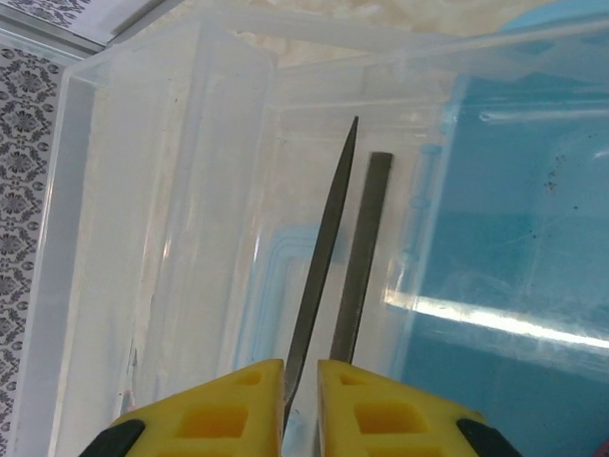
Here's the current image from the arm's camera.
Looking at this photo, what's the depth of the flat file at column 364, row 246? 20.5cm.
Looking at this photo, what's the depth of the tapered file at column 324, row 265? 22.0cm.
Looking at this photo, what's the depth of the point at column 375, row 53? 21.4cm.
Looking at this photo, what's the depth of the point at column 527, row 179? 15.4cm.
Looking at this photo, what's the depth of the point at column 551, row 145? 14.9cm.
Looking at this photo, what's the depth of the point at column 21, row 126? 55.6cm.
